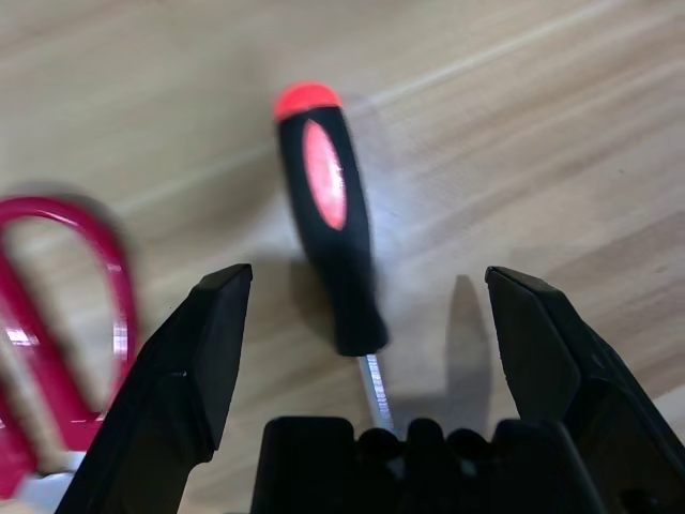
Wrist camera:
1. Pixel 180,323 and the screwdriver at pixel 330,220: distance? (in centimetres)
approx. 5.6 centimetres
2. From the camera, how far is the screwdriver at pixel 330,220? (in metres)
approx. 0.130 metres
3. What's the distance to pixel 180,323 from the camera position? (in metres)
approx. 0.092 metres
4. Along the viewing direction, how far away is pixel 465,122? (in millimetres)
approx. 147 millimetres
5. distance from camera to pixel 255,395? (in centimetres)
approx. 14.2 centimetres
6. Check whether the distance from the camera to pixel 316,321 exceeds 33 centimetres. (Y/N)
N
